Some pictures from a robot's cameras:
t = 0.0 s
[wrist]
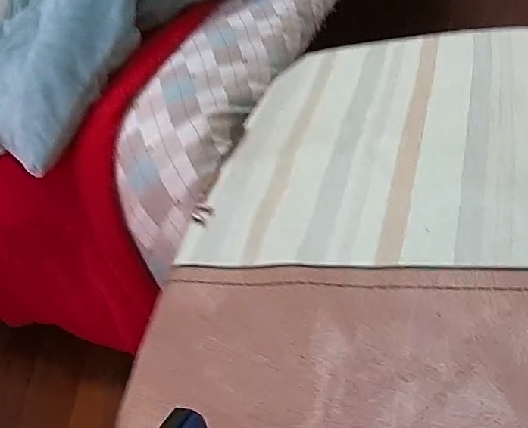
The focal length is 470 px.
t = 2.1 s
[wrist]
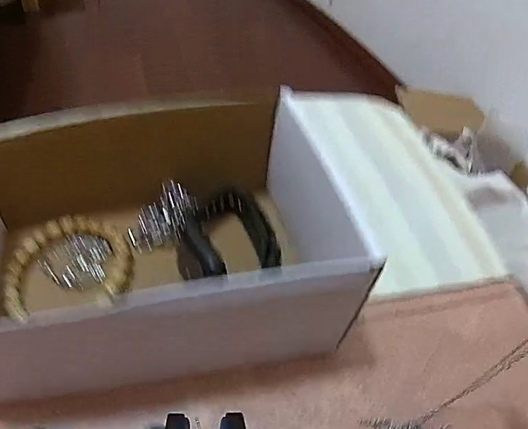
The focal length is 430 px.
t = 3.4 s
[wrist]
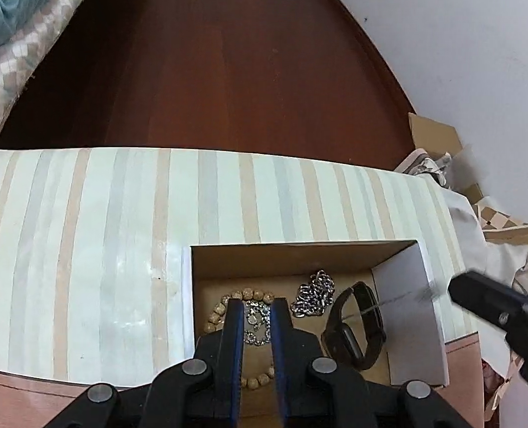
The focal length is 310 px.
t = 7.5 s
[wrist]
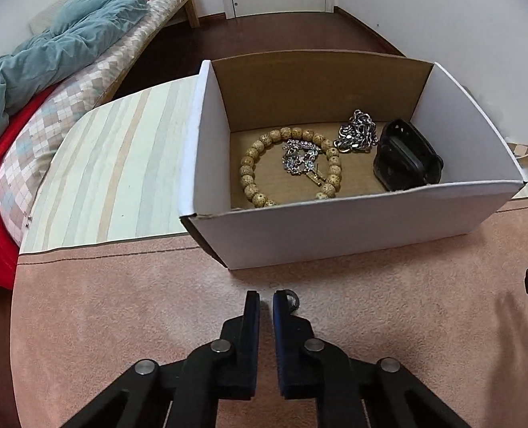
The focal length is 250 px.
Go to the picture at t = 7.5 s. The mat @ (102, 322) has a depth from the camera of 13.3 cm.
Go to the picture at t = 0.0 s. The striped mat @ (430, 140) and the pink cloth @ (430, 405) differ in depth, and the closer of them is the pink cloth.
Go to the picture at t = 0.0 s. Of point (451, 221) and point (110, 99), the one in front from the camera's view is point (451, 221).
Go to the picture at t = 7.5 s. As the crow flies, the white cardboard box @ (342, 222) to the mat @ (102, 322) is 16.6 cm.
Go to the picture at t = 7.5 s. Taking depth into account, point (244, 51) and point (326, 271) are 144.5 cm apart.
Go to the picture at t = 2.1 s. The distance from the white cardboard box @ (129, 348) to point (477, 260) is 22.8 cm.
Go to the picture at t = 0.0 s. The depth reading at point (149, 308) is 45.9 cm.
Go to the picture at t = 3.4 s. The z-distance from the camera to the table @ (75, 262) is 21.7 cm.
